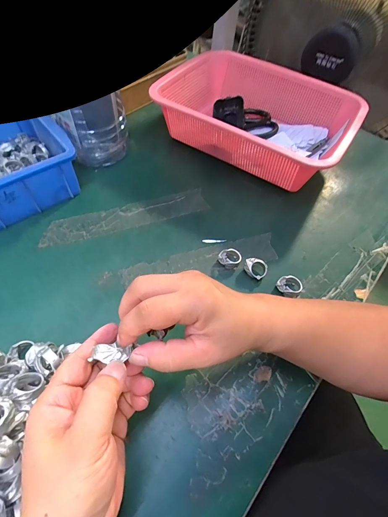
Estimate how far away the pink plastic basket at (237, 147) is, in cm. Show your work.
Endpoints: (162, 76), (341, 158)
True size ≈ 33.5 cm
Size in pixels = √((341 - 162)² + (158 - 76)²) = 197 px
Focal length ≈ 280 px
Depth = focal length × true size / size in pixels = 280 × 33.5 / 197 = 47.6 cm
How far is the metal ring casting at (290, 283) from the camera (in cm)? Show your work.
Endpoints: (275, 285), (302, 285)
True size ≈ 3.3 cm
Size in pixels = 302 - 275 = 27 px
Depth = focal length × true size / size in pixels = 280 × 3.3 / 27 = 34.2 cm
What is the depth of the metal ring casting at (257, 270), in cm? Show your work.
Endpoints: (243, 268), (267, 268)
True size ≈ 3.0 cm
Size in pixels = 267 - 243 = 24 px
Depth = focal length × true size / size in pixels = 280 × 3.0 / 24 = 35.0 cm
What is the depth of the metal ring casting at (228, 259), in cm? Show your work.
Endpoints: (217, 258), (241, 258)
True size ≈ 3.1 cm
Size in pixels = 241 - 217 = 24 px
Depth = focal length × true size / size in pixels = 280 × 3.1 / 24 = 36.2 cm
